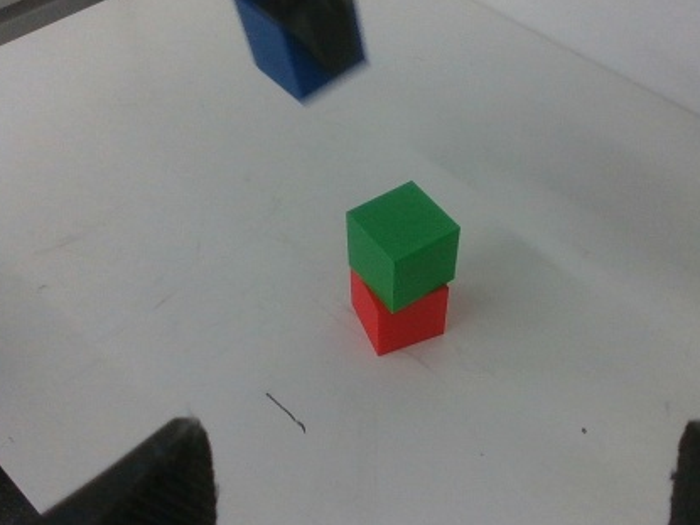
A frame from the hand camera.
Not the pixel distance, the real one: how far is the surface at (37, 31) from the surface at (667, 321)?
About 62.7 cm
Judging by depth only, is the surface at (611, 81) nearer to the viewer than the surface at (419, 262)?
No
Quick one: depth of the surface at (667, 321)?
About 53.4 cm
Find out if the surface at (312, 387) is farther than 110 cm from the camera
No
